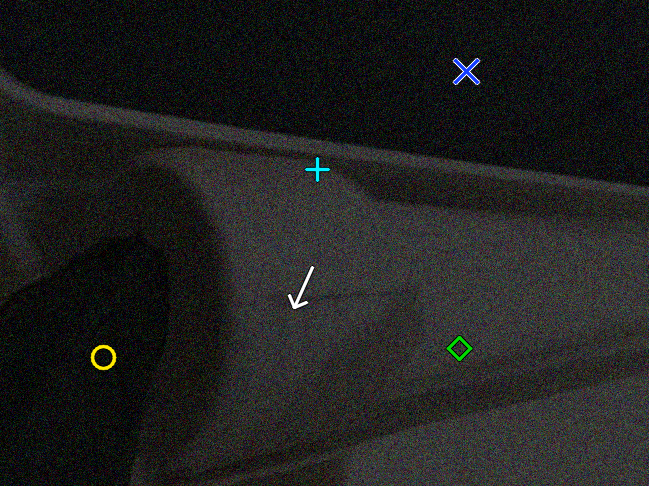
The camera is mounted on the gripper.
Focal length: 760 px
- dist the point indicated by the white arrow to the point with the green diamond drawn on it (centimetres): 4.9
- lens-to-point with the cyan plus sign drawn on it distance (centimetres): 12.7
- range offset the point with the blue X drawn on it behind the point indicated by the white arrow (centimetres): 13.6
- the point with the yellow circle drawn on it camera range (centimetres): 8.2
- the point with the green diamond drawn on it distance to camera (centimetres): 14.3
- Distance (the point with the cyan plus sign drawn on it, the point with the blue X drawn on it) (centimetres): 13.0
